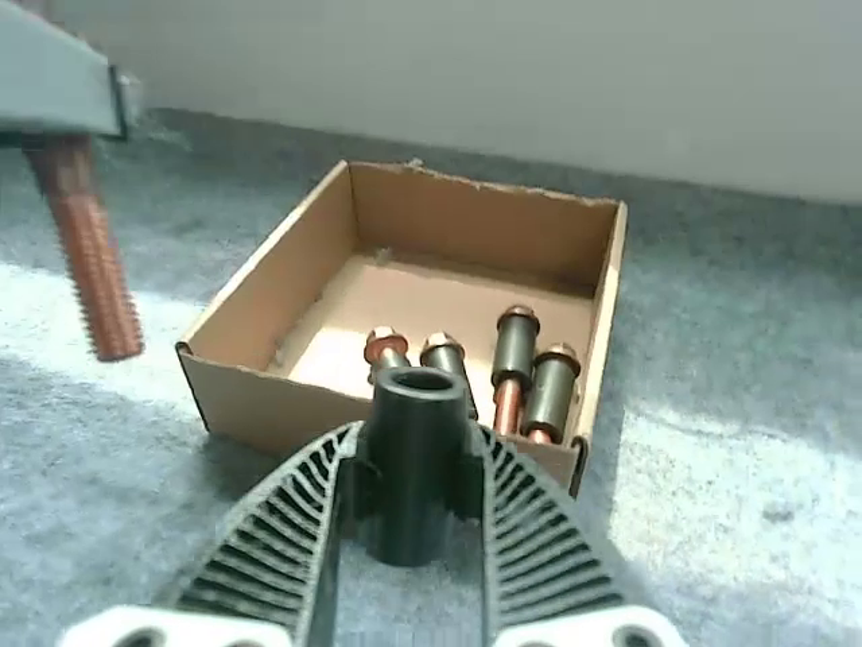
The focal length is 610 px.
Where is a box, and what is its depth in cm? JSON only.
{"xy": [414, 250], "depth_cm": 35.6}
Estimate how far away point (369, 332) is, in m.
0.302
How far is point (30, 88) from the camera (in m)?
0.094
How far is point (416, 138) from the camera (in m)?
0.465
